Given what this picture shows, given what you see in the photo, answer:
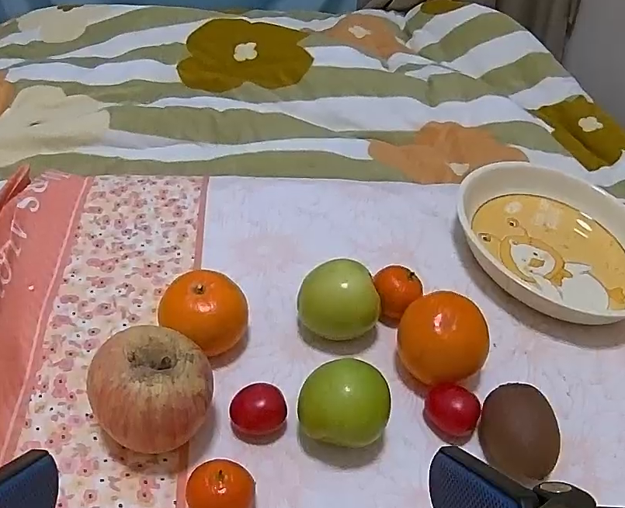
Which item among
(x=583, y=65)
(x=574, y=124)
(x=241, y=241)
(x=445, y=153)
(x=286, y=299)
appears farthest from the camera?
(x=583, y=65)

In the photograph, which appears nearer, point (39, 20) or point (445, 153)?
point (445, 153)

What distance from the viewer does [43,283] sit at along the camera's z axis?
40.8 cm

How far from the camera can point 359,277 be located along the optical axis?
0.376 metres

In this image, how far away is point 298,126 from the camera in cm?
94.5

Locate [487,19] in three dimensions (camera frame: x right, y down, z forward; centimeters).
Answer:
(41.6, -55.0, 123.1)

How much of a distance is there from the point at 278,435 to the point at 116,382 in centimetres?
10.6

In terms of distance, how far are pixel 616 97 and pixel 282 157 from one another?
1023 millimetres

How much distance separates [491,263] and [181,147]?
0.609m

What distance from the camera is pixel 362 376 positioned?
32.0 cm

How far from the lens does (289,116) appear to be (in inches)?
37.79

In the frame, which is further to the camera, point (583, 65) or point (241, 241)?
point (583, 65)

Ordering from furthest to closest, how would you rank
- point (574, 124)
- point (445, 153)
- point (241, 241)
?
point (574, 124) > point (445, 153) > point (241, 241)

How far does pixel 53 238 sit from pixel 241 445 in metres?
0.246

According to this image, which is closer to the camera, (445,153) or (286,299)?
(286,299)

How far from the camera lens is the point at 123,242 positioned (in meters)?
0.453

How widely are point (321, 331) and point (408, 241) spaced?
14.1 centimetres

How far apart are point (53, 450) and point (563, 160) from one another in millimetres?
921

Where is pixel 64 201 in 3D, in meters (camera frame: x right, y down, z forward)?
(-0.217, -0.050, 0.481)

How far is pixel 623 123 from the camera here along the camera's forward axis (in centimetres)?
133.7

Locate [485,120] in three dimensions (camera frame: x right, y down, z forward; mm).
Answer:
(312, -243, 991)

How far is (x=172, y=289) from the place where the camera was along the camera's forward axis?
0.363 metres

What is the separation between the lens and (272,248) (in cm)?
46.0
